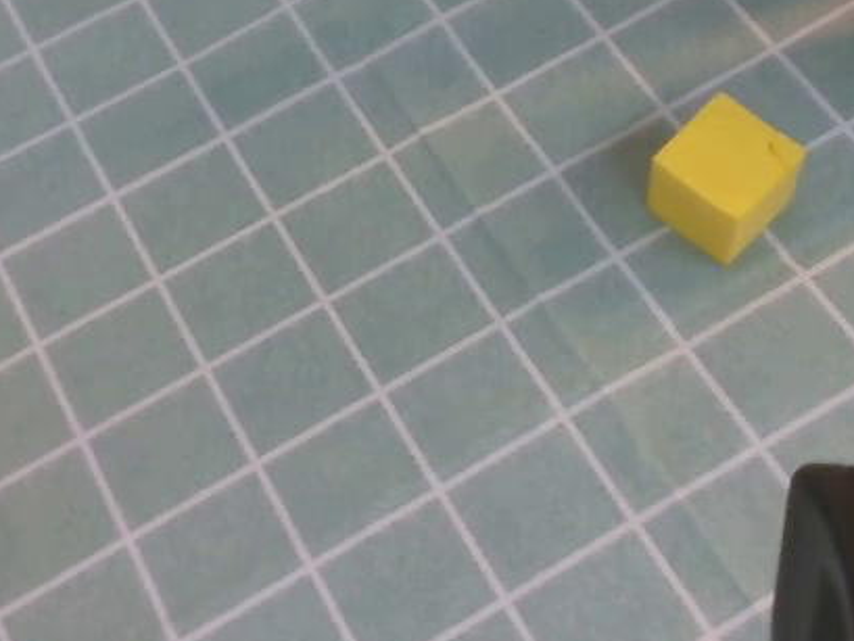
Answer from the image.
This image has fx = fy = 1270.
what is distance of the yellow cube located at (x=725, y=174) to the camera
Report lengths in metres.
0.414 metres.
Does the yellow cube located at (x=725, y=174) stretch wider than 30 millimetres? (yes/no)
Yes.
